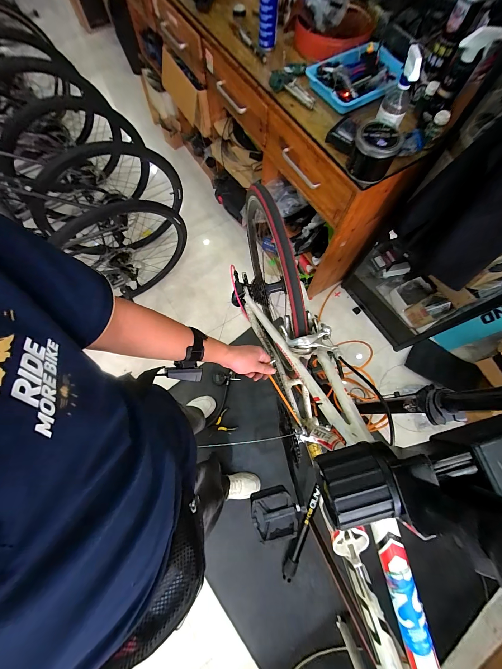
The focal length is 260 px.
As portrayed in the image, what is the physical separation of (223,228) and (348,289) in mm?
888

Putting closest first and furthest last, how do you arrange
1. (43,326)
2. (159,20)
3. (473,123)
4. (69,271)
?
1. (43,326)
2. (69,271)
3. (473,123)
4. (159,20)

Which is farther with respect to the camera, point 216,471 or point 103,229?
point 103,229

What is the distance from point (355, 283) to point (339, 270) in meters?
0.181

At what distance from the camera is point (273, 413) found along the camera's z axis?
1.321 m

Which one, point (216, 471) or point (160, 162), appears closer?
point (216, 471)

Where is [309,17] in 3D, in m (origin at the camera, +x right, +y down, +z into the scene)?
(0.247, -1.347, 1.090)

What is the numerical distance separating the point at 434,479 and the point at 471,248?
1.052 metres

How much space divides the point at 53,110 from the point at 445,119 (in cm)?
177.6

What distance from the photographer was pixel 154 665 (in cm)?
105.4

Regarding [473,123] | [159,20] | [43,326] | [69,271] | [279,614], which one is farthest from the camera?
[159,20]

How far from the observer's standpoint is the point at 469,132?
0.742 meters

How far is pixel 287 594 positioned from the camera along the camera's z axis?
3.557ft

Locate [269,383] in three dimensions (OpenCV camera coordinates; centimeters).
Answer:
(9.7, 26.5, 137.8)

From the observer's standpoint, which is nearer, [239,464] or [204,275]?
[239,464]

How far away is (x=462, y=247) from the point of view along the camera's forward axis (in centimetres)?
91.5

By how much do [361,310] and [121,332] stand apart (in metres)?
1.462

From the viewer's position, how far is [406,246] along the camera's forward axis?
1.033 m

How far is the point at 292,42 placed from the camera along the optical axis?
3.686 feet

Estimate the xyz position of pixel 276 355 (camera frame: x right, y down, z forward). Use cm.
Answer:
(7.1, 5.7, 69.7)

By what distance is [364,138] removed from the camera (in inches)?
28.79

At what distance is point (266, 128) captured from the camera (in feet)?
3.283

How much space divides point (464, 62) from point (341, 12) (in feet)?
2.387
